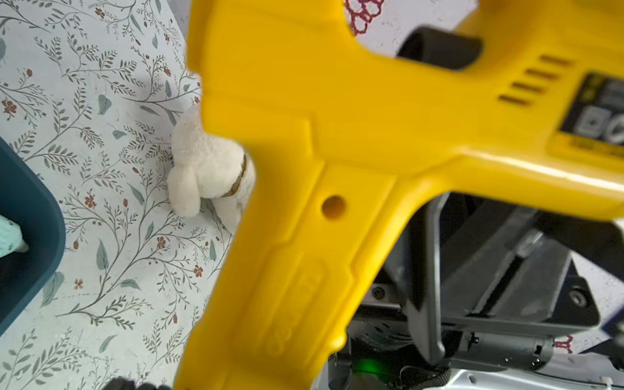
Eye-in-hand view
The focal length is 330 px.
Measured in 3D, the distance from the spot at pixel column 411, row 9 to the spot at pixel column 133, row 272 is 58 cm.
Measured in 3D, the distance from the spot at pixel column 281, row 227 to the spot at pixel column 97, row 380 is 32 cm.
Measured in 3D, the distance from the spot at pixel column 382, row 131 to the spot at pixel column 115, row 86 is 44 cm.
The distance between the lens and the spot at pixel column 235, row 176 is 43 cm.
Between the spot at pixel column 133, row 272 and the spot at pixel column 115, row 86, the nearer to the camera turns out to be the spot at pixel column 133, row 272.
The z-distance from the camera to the spot at pixel column 97, row 380 is 27 cm.
